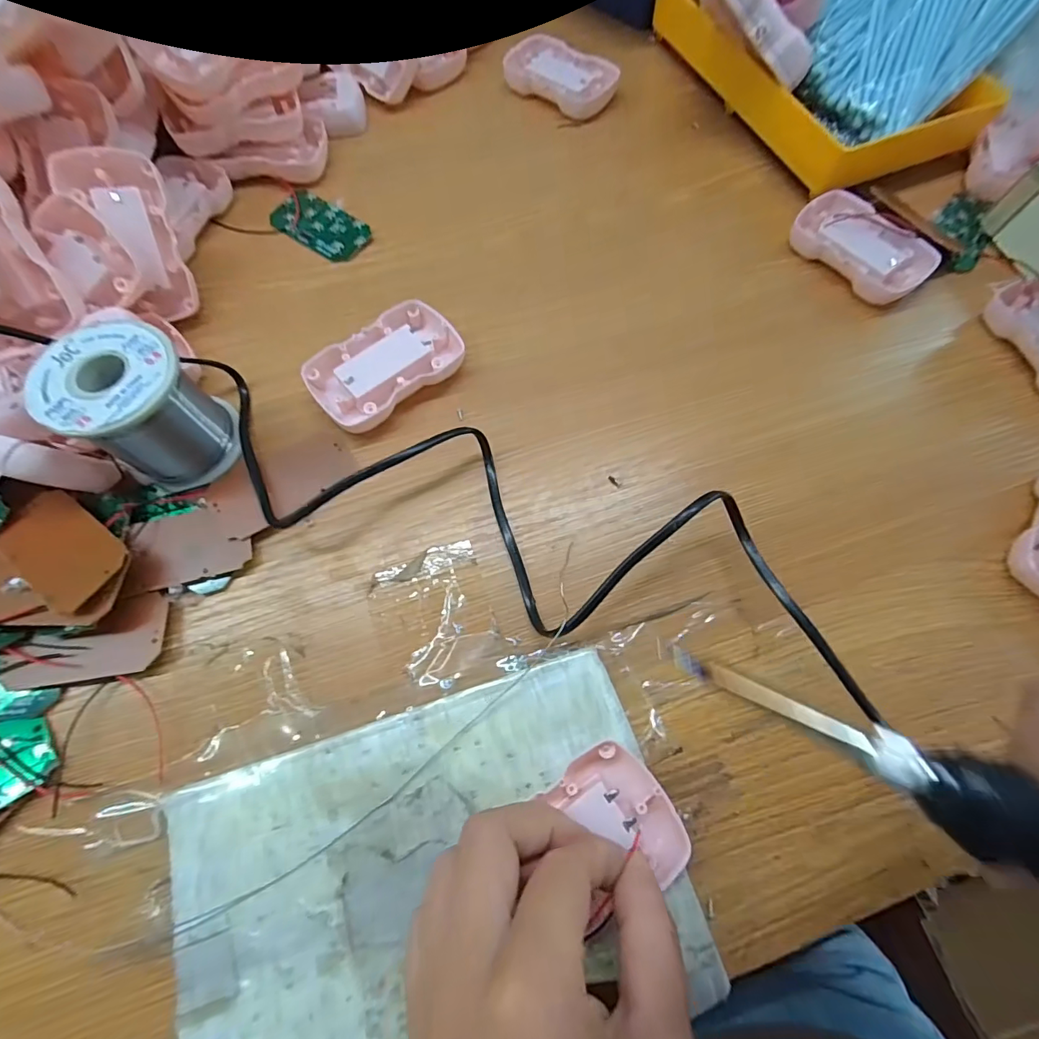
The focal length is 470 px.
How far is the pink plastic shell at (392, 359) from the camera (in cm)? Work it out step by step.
Endpoints: (320, 407), (449, 321)
Real span ≈ 9.3 cm
Apparent span = sqrt((449 - 320)^2 + (407 - 321)^2) = 155 px
Depth = focal length * real span / apparent span = 470 * 9.3 / 155 = 28.2 cm
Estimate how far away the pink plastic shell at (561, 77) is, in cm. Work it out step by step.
Endpoints: (507, 51), (611, 100)
Real span ≈ 9.3 cm
Apparent span = sqrt((611 - 507)^2 + (100 - 51)^2) = 115 px
Depth = focal length * real span / apparent span = 470 * 9.3 / 115 = 38.0 cm
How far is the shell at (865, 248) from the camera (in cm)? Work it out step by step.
Endpoints: (802, 208), (919, 287)
Real span ≈ 9.6 cm
Apparent span = sqrt((919 - 802)^2 + (287 - 208)^2) = 141 px
Depth = focal length * real span / apparent span = 470 * 9.6 / 141 = 32.0 cm
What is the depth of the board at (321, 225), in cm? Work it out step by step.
Endpoints: (281, 203), (364, 250)
Real span ≈ 6.7 cm
Apparent span = sqrt((364 - 281)^2 + (250 - 203)^2) = 95 px
Depth = focal length * real span / apparent span = 470 * 6.7 / 95 = 33.1 cm
